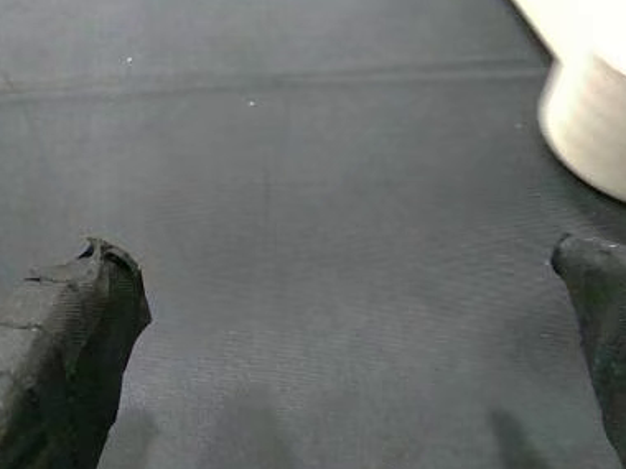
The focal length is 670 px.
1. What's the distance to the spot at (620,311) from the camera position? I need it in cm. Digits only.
8.9
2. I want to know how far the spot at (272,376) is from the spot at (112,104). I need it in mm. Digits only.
91
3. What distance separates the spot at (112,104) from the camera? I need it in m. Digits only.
0.182
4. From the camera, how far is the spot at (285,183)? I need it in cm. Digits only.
16.9
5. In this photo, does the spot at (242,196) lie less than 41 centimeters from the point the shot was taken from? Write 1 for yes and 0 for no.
1
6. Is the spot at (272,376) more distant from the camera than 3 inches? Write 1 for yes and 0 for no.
1
